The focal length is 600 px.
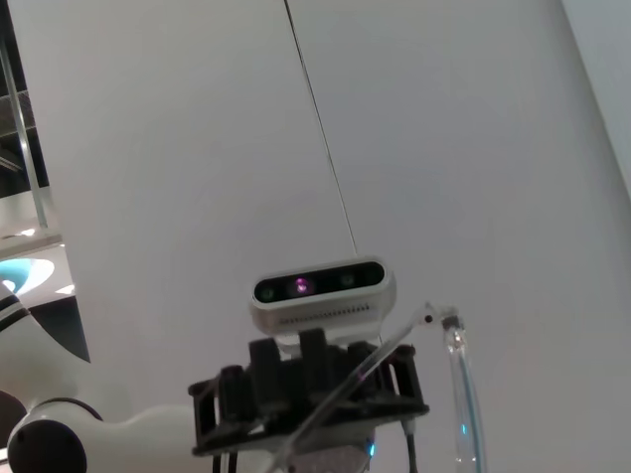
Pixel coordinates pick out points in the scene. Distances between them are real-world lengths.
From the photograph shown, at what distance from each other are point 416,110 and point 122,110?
16.49 inches

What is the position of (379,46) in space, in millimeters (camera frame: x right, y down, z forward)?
(91, -273, 864)

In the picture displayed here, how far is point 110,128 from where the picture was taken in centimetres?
86.7

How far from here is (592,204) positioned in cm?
82.7

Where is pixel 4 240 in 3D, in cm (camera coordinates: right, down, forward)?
(-232.2, 3.4, 456.8)

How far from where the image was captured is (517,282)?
2.681 feet

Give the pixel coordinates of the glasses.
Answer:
(450, 324)

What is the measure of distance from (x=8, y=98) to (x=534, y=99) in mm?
4338

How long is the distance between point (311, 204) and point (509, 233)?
27.5cm

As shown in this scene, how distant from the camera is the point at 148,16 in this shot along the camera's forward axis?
2.885ft

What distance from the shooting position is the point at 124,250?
0.848m

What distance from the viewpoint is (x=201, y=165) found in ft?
2.804

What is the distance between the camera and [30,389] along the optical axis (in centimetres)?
51.4

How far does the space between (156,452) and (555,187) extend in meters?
0.625

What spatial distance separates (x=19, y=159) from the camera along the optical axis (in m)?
5.035
